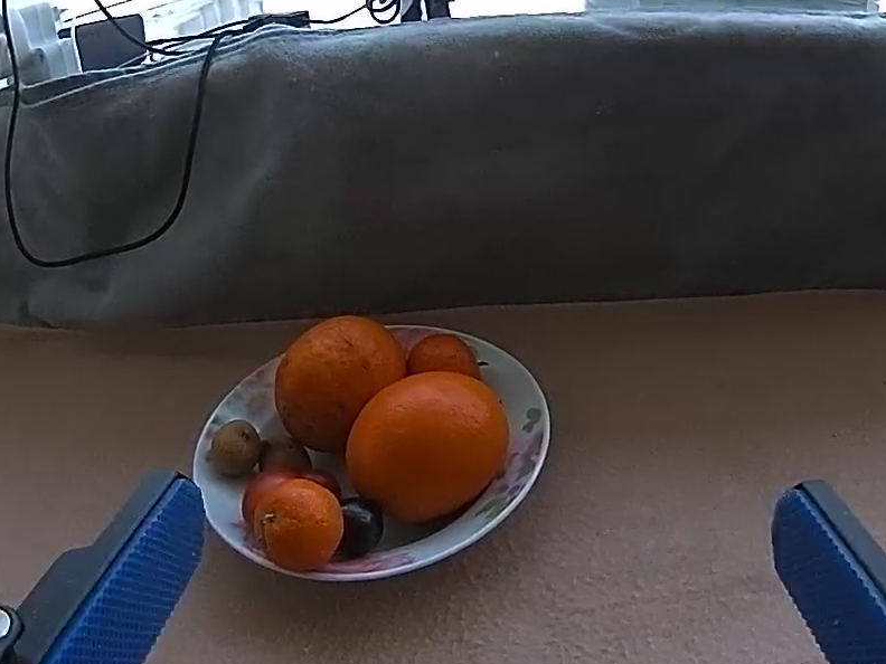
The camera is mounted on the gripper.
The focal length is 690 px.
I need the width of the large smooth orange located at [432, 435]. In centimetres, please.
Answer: The breadth of the large smooth orange located at [432, 435] is about 6 centimetres.
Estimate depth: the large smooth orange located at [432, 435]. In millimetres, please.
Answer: The distance from the camera to the large smooth orange located at [432, 435] is 285 millimetres.
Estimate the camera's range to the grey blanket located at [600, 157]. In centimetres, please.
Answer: The grey blanket located at [600, 157] sits 38 centimetres from the camera.
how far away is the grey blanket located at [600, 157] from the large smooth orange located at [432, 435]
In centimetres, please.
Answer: The Euclidean distance from the large smooth orange located at [432, 435] to the grey blanket located at [600, 157] measures 19 centimetres.
